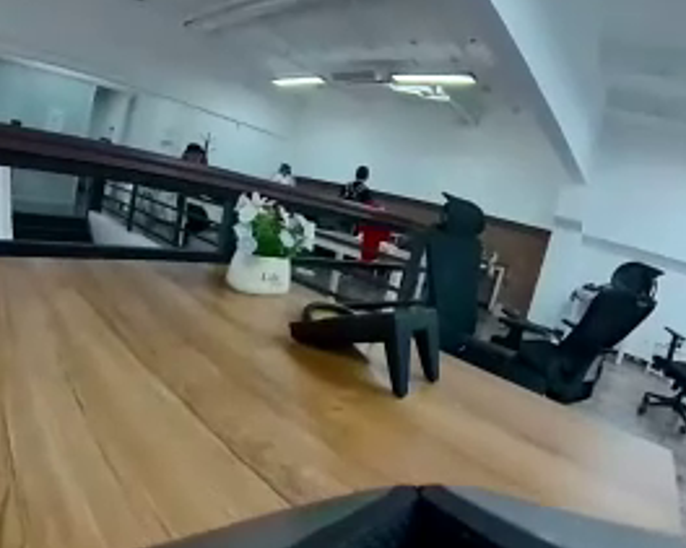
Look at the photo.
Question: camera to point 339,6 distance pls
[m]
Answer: 4.26m

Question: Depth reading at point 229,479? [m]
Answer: 0.27m

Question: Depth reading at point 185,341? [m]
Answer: 0.49m

